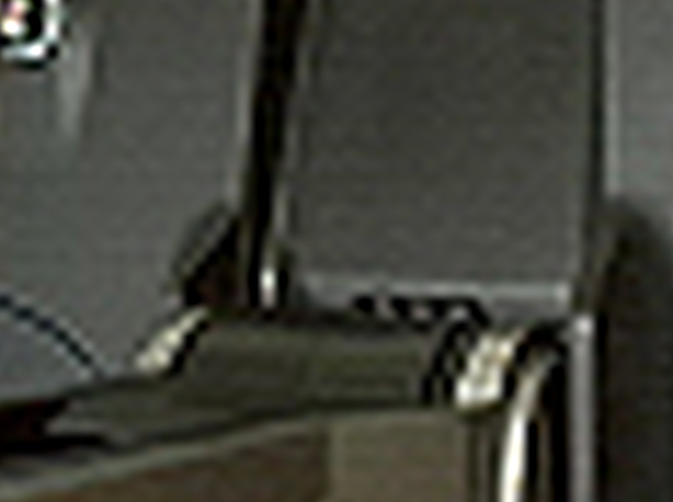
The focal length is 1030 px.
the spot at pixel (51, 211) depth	621 mm.
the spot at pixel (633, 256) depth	441 mm.
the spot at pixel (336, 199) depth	561 mm.
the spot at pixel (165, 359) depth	449 mm.
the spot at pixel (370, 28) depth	576 mm.
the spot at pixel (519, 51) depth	524 mm.
